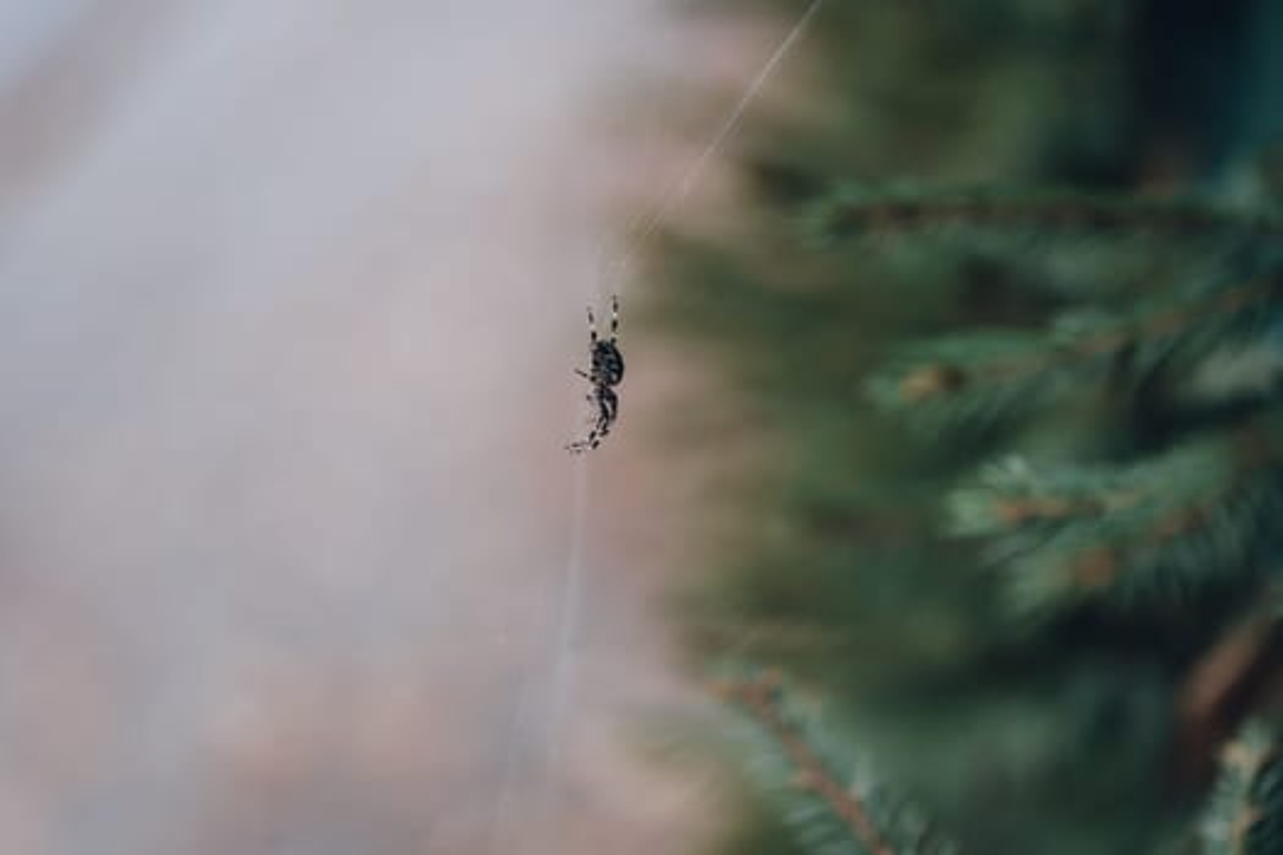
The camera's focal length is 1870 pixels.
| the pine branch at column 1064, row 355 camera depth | 342 millimetres |
